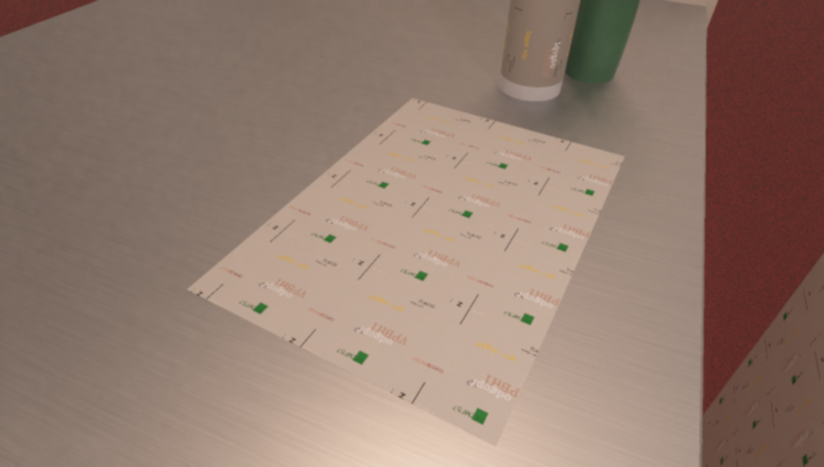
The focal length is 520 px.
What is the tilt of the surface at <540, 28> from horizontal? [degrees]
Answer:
90
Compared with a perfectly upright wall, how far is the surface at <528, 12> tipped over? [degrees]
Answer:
0
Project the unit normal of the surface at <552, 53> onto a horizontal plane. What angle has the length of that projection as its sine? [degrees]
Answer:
90
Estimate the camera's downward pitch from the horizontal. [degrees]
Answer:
42
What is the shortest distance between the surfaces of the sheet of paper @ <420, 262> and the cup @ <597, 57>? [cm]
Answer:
12.4
